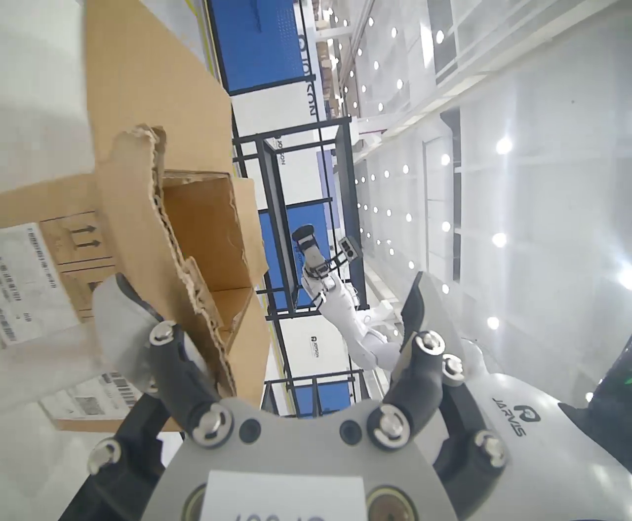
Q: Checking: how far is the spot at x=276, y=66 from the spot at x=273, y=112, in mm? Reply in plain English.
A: Straight-line distance, the spot at x=276, y=66 to the spot at x=273, y=112: 459 millimetres.
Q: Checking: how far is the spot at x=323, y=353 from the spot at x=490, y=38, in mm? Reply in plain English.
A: Straight-line distance, the spot at x=323, y=353 to the spot at x=490, y=38: 5436 millimetres.
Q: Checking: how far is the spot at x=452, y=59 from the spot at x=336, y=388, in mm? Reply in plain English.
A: Straight-line distance, the spot at x=452, y=59 to the spot at x=336, y=388: 5882 millimetres.
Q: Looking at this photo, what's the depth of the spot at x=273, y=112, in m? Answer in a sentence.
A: The spot at x=273, y=112 sits 2.700 metres from the camera.
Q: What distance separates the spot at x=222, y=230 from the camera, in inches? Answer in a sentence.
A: The spot at x=222, y=230 sits 17.9 inches from the camera.
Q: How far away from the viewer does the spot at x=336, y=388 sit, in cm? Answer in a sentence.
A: The range from the camera to the spot at x=336, y=388 is 337.5 centimetres.
